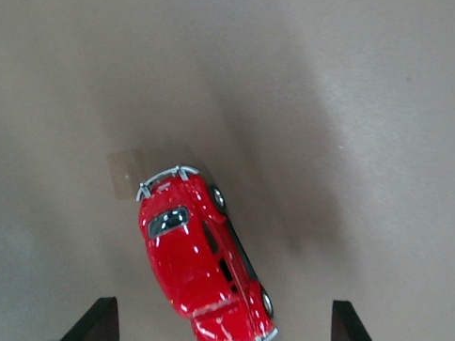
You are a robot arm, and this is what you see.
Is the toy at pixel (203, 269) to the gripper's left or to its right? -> From what I can see, left.
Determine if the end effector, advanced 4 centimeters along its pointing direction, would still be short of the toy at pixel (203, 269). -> No
